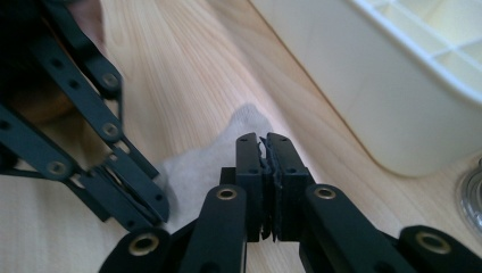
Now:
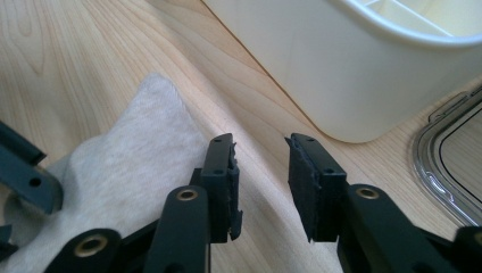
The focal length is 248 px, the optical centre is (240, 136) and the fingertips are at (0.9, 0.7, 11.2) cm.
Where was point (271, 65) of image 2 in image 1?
[334, 95]
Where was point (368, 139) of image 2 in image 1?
[420, 173]
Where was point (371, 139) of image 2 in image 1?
[422, 174]
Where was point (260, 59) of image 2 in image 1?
[323, 88]
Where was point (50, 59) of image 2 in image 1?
[138, 67]
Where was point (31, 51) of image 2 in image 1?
[123, 59]
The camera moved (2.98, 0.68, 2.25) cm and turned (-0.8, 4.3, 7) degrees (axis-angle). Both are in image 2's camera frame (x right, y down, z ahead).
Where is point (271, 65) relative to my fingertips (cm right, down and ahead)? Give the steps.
In image 1: (334, 95)
Lens distortion: small
Without the rotation = (334, 95) rotated by (0.8, -4.3, -7) degrees = (308, 83)
Disparity in x = 308 - 271 = 37 px
Pixels from centre = 308 - 240 = 68 px
Depth = (focal length * move right - pixels from centre * move ahead) / disparity = (248 * 2.98 - 68 * 2.25) / 37 = (739.04 - 153) / 37 = 586.04 / 37 = 15.8 cm
Right of the camera = (x - centre x) * depth / focal length = (271 - 240) * 15.8 / 248 = 2.0 cm
Down from the camera = (y - centre y) * depth / focal length = (65 - 136) * 15.8 / 248 = -4.5 cm
From the fingertips = (right, down, depth) - fingertips = (2.0, -4.5, 15.8) - (0.9, 0.7, 11.2) = (1.1, -5.2, 4.6) cm
Between the fingers? no
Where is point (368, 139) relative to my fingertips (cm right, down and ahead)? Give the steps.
In image 1: (420, 173)
Lens distortion: small
Without the rotation = (420, 173) rotated by (0.8, -4.3, -7) degrees = (396, 148)
Disparity in x = 396 - 368 = 28 px
Pixels from centre = 396 - 240 = 156 px
Depth = (focal length * move right - pixels from centre * move ahead) / disparity = (248 * 2.98 - 156 * 2.25) / 28 = (739.04 - 351) / 28 = 388.04 / 28 = 13.9 cm
Right of the camera = (x - centre x) * depth / focal length = (368 - 240) * 13.9 / 248 = 7.2 cm
Down from the camera = (y - centre y) * depth / focal length = (139 - 136) * 13.9 / 248 = 0.2 cm
From the fingertips = (right, down, depth) - fingertips = (7.2, 0.2, 13.9) - (0.9, 0.7, 11.2) = (6.3, -0.5, 2.7) cm
Between the fingers? no
